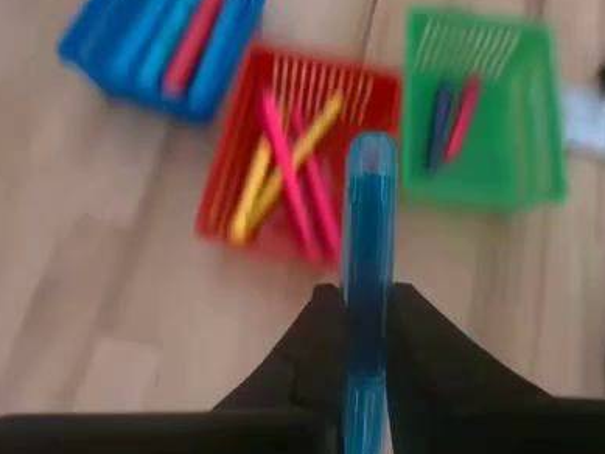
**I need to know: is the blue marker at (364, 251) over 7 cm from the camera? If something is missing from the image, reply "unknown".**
Yes.

